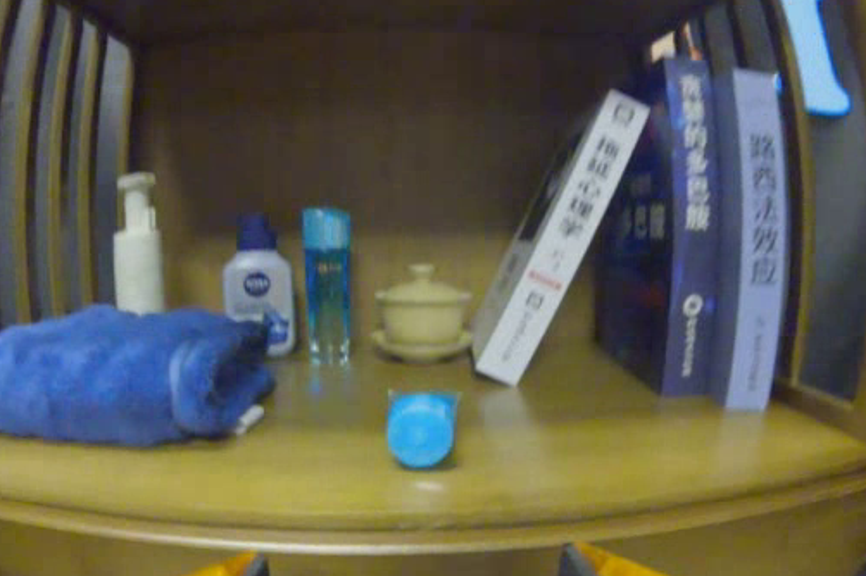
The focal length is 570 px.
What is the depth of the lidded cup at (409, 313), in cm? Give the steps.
Actual size ≈ 7.3 cm
Edges: (376, 312), (467, 315)
Size in pixels = √((467 − 376)² + (315 − 312)²) = 91 px
Depth = focal length × actual size / size in pixels = 570 × 7.3 / 91 = 45.7 cm
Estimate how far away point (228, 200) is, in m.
0.512
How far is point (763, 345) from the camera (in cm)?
31.5
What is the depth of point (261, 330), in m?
0.380
